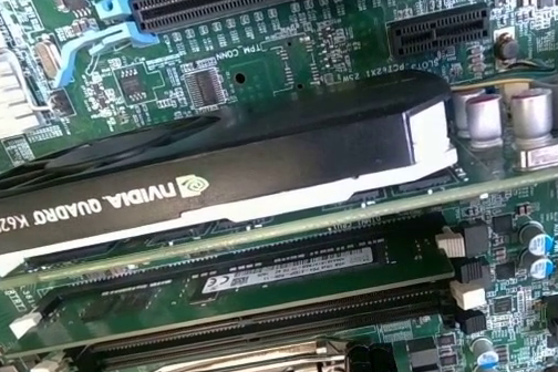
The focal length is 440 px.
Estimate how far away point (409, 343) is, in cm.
16.7
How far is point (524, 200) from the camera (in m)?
0.14
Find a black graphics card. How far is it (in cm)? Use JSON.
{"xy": [224, 165], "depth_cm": 6.6}
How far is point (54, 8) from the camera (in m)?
0.12
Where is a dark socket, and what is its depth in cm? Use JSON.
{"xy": [231, 371], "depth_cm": 17.0}
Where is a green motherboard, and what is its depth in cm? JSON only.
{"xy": [313, 54], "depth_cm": 12.5}
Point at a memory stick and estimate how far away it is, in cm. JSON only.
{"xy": [280, 269], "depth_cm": 13.7}
